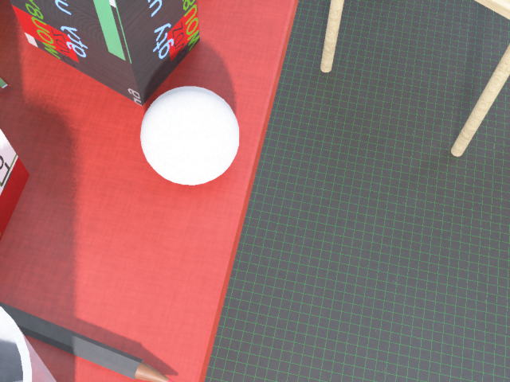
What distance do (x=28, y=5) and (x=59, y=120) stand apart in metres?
0.072

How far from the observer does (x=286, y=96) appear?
1.536 m

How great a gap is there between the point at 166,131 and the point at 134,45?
0.199 ft

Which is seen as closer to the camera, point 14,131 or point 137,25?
point 137,25

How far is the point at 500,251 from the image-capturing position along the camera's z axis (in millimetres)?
1356

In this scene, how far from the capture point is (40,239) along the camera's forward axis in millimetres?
364

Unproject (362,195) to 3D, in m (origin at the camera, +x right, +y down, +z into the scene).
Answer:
(0.241, 0.010, 1.415)

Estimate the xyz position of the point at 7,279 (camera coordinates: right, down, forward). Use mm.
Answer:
(-139, 50, 352)

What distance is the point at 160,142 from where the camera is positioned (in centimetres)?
33.9

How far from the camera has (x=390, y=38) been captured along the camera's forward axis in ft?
5.320

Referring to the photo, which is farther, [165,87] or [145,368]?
[165,87]

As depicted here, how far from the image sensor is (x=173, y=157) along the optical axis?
1.113ft

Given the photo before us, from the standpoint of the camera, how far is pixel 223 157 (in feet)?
1.142

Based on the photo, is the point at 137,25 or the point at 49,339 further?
the point at 137,25

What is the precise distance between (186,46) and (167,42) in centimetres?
2.6

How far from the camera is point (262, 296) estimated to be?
4.284ft

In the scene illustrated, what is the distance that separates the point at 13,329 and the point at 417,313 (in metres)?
1.161
